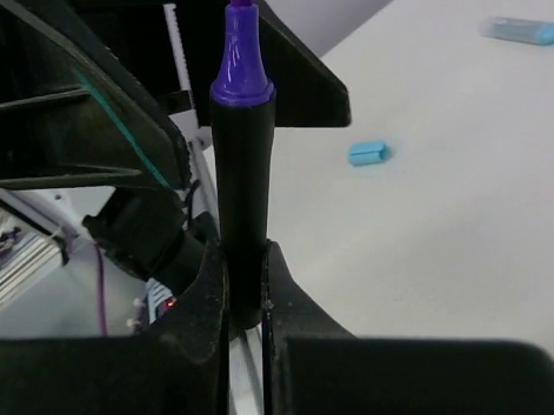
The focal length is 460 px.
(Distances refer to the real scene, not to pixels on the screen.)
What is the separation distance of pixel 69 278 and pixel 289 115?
67.4cm

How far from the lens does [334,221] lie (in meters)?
0.471

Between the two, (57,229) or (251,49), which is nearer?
(251,49)

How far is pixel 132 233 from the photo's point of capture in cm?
42.5

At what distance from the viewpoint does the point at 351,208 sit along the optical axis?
0.468m

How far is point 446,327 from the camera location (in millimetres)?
345

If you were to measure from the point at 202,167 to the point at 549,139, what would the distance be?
45.1 centimetres

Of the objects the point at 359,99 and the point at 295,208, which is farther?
the point at 359,99

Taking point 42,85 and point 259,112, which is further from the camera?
point 42,85

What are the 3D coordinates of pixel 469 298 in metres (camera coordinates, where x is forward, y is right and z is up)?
(0.347, 0.142, -0.067)

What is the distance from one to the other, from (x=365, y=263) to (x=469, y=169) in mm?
125

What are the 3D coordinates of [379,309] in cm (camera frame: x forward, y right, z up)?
(38.4, 8.4, -8.4)

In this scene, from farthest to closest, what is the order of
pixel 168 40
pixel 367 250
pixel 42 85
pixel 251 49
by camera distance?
pixel 367 250 > pixel 168 40 > pixel 42 85 > pixel 251 49

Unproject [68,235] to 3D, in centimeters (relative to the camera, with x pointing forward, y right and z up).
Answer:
(77.8, -36.0, -4.9)

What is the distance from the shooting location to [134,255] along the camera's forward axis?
426 millimetres

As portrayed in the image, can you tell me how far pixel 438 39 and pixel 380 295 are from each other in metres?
0.334

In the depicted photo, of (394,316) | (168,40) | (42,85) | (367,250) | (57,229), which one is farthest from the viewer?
(57,229)

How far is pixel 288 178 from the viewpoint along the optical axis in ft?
1.818

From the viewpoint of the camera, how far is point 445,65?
1.690 ft

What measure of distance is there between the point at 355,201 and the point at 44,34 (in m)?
0.386

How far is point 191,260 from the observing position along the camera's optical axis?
0.486 m

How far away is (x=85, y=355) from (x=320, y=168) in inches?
19.89

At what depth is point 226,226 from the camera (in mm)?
120
